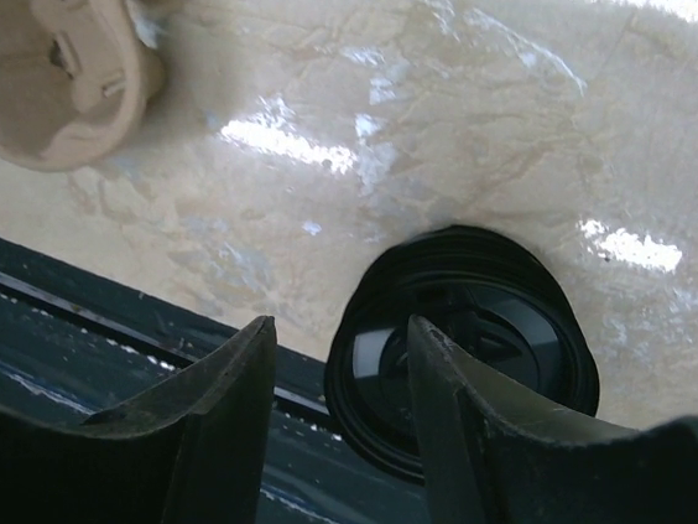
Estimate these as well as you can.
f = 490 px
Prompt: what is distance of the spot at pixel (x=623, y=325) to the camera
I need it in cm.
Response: Maybe 20.1 centimetres.

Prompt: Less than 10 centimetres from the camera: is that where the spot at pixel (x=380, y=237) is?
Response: no

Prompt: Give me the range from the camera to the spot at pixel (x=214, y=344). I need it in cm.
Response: Maybe 28.1 centimetres.

